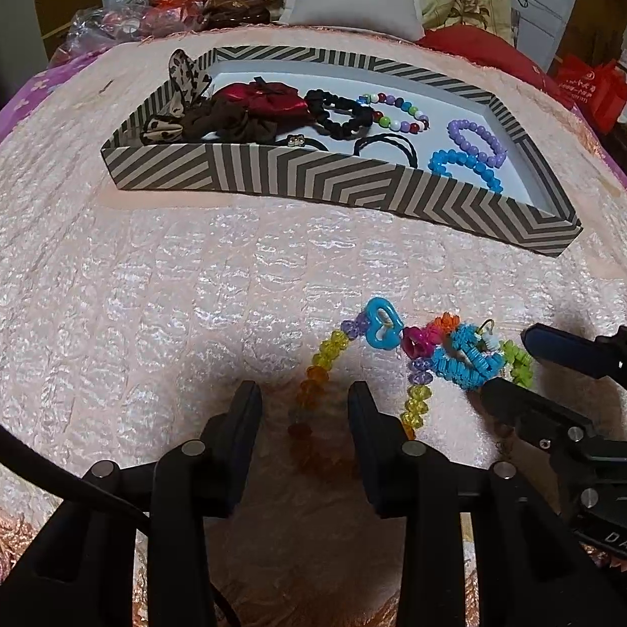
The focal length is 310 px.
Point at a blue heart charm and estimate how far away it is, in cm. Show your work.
Position in the image: (388, 342)
Opposite edges: (384, 299), (384, 349)
Span in pixels = 349 - 299 = 50 px
Physical span ≈ 2.3 cm
Depth = focal length * physical span / span in pixels = 310 * 2.3 / 50 = 14.3 cm
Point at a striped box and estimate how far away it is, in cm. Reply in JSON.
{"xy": [337, 179], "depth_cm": 15.6}
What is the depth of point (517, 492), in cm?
5.3
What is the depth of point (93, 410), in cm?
11.2
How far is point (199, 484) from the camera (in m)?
0.07
